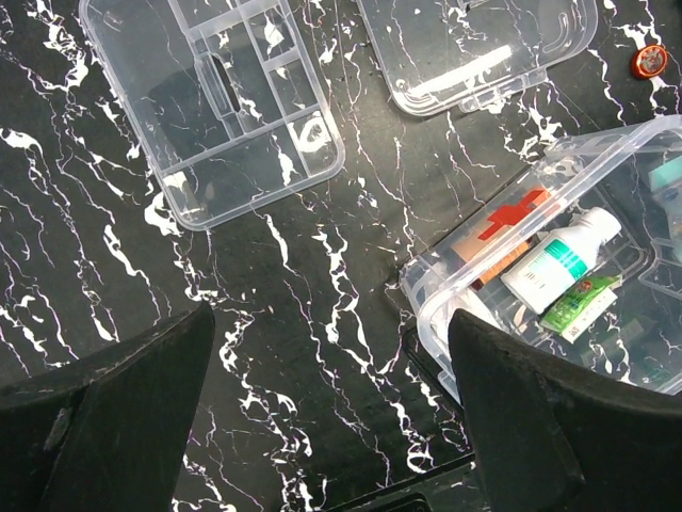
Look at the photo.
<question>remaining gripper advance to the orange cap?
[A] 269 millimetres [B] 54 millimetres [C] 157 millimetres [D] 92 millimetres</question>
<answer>A</answer>
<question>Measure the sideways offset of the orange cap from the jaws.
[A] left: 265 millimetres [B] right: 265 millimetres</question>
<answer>B</answer>
